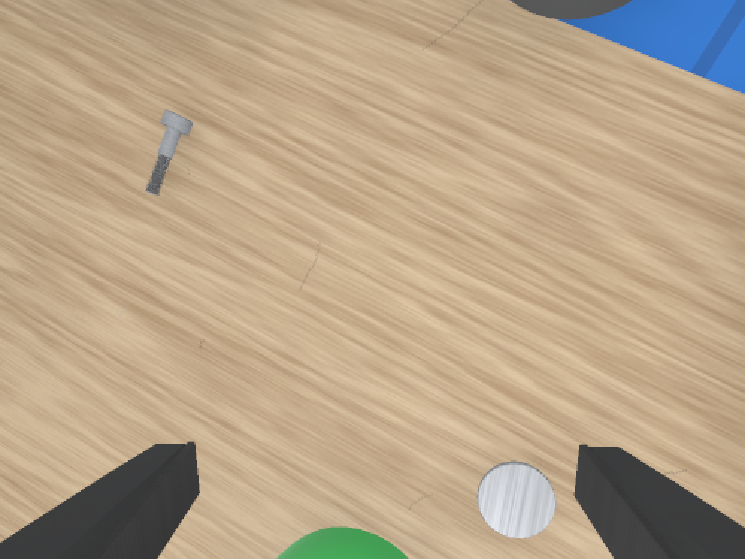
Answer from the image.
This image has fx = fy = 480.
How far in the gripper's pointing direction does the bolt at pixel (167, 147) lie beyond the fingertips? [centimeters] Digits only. 4.2
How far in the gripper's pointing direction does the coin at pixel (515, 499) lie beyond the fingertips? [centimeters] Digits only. 1.2
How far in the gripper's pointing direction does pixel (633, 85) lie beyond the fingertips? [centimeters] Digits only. 2.9
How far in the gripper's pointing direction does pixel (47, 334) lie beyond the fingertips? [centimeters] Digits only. 4.6
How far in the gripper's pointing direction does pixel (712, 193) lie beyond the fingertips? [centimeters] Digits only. 2.1
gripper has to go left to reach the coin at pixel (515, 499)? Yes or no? no
